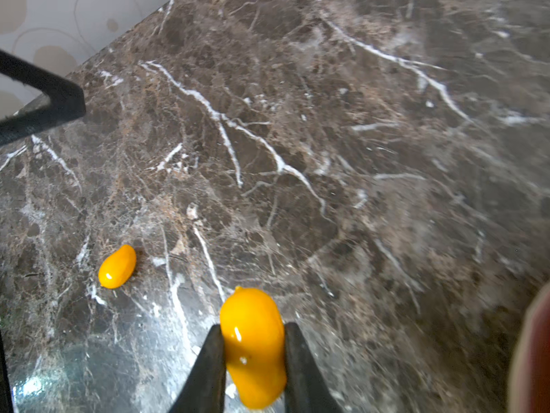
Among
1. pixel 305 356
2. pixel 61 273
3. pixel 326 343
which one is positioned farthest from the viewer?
pixel 61 273

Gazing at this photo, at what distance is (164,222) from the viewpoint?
234 mm

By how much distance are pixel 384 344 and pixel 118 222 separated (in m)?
0.27

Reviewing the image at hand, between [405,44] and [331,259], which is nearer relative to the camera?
[331,259]

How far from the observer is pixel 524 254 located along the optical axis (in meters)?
0.20

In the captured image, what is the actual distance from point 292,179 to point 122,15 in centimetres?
40.7

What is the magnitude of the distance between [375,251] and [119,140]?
1.010 feet

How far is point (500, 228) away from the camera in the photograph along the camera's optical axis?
204 mm

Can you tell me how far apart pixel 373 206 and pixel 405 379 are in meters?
0.12

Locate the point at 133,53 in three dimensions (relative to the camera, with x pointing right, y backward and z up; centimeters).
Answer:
(-20.3, -31.1, 20.4)

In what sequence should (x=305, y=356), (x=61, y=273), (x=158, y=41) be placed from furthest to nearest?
(x=158, y=41) > (x=61, y=273) > (x=305, y=356)

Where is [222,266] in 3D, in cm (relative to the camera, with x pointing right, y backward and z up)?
(-5.0, -21.6, -5.3)

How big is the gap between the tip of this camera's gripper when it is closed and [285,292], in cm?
11.4

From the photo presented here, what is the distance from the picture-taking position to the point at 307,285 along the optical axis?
0.20 metres

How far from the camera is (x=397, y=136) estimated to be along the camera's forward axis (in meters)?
0.23

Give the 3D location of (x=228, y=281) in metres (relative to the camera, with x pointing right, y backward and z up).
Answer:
(-0.043, -0.212, -0.064)

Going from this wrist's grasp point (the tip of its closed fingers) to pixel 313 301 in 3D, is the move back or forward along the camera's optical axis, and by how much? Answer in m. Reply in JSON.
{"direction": "forward", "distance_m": 0.107}

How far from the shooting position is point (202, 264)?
0.22 metres

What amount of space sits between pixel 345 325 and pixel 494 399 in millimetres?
101

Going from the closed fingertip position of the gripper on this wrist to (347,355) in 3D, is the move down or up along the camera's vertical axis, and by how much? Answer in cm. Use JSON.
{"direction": "down", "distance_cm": 6.0}

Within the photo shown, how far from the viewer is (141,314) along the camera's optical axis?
211mm

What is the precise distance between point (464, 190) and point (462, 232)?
1.40 inches

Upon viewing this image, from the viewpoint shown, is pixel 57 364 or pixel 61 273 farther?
pixel 61 273

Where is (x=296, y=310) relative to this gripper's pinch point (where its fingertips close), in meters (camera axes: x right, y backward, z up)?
(0.027, -0.106, -0.033)

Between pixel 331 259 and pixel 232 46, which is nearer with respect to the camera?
pixel 331 259

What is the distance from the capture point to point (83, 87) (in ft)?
1.00

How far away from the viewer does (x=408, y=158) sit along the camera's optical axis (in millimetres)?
228
